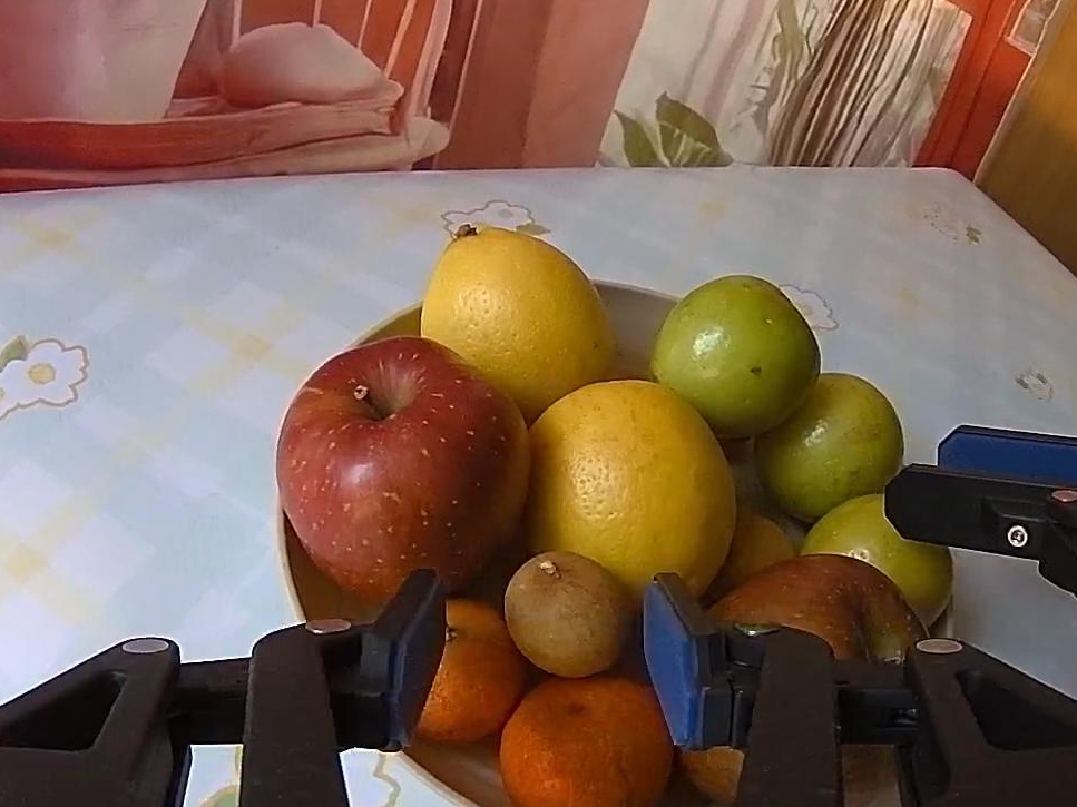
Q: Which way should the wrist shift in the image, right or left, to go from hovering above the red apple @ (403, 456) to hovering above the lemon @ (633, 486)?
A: right
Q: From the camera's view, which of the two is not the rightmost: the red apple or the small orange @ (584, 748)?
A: the red apple
